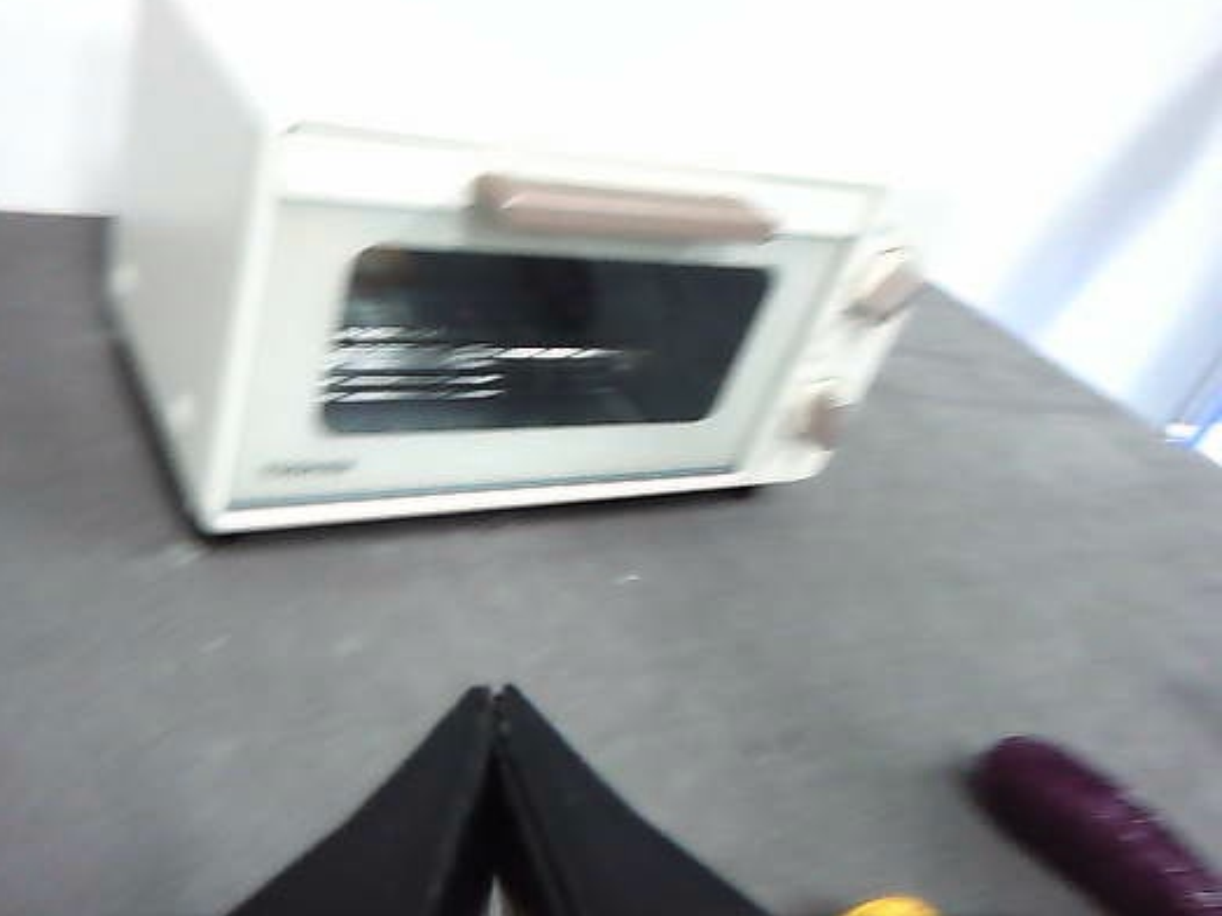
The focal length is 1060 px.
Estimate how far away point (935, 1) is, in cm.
94.7
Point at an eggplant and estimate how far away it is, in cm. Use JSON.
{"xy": [1073, 816], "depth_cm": 44.5}
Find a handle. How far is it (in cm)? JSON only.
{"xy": [529, 204], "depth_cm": 38.3}
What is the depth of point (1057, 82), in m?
1.091
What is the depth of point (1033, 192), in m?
1.191
